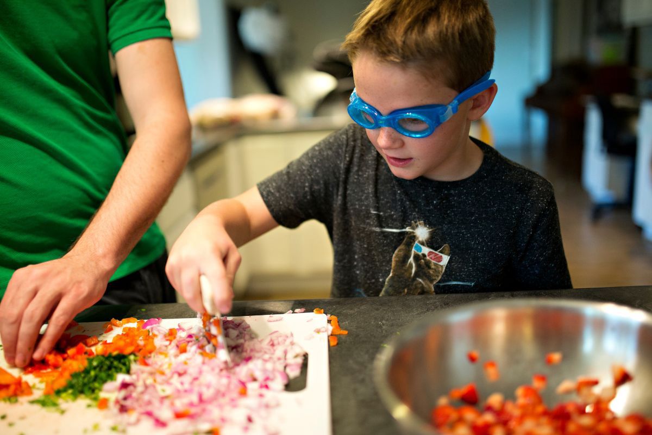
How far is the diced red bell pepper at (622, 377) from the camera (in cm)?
64.6
